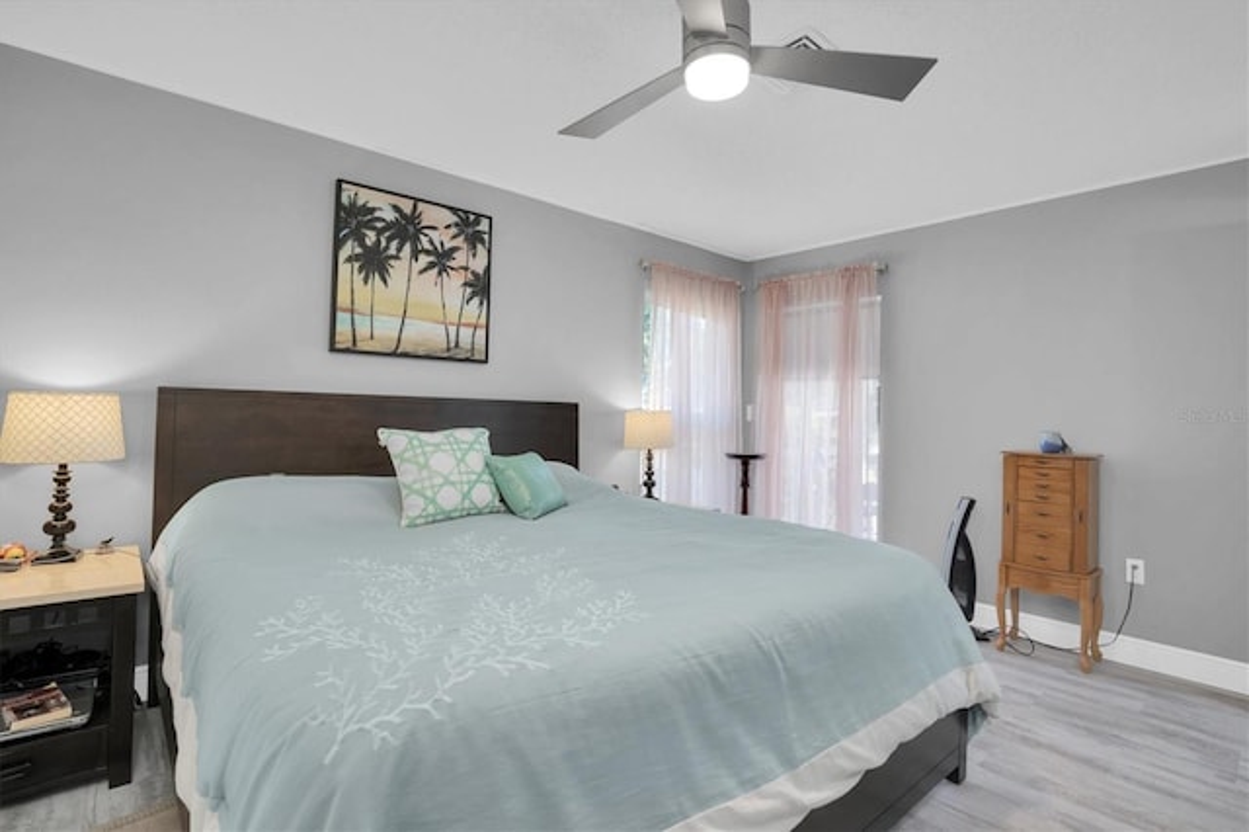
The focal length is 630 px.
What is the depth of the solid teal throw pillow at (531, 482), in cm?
265.2
